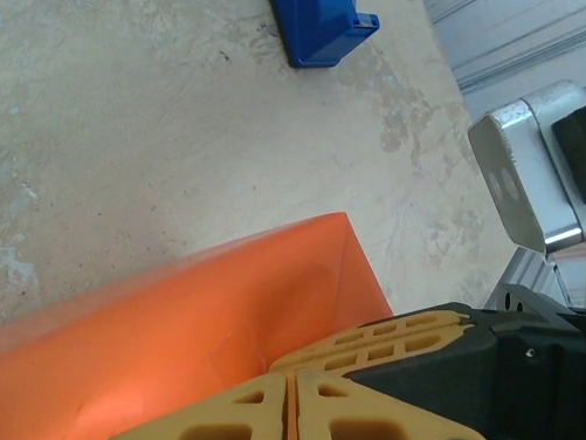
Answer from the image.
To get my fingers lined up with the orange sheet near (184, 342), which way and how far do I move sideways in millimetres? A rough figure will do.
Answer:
30 to the left
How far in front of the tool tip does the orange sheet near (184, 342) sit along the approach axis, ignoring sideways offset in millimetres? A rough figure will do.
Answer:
33
